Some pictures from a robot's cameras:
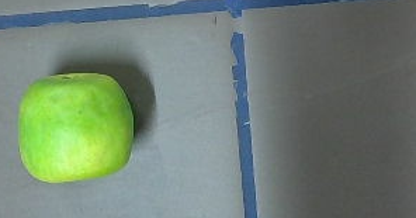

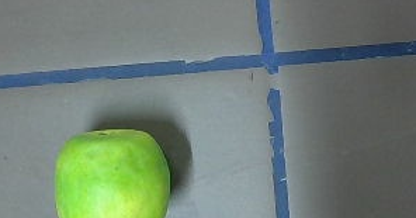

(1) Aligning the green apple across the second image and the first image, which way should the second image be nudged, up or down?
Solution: up
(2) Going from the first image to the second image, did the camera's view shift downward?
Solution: no
